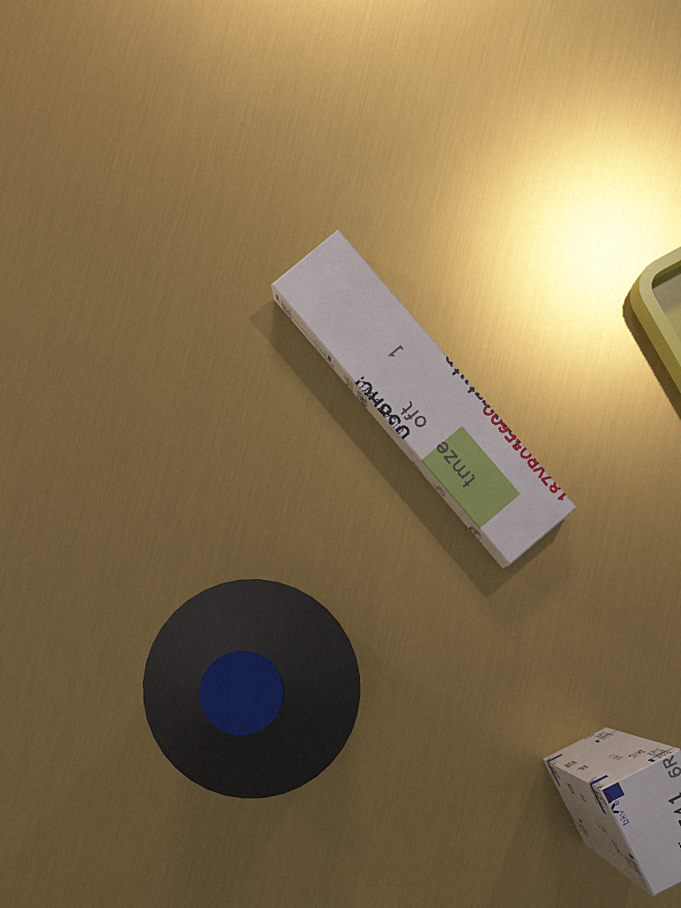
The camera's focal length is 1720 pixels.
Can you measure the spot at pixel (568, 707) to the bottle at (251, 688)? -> 14 inches
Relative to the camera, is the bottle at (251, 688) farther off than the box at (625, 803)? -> nope
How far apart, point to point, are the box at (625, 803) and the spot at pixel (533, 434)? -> 11 inches
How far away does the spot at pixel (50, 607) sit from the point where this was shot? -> 37 inches
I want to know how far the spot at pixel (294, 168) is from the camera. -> 38 inches
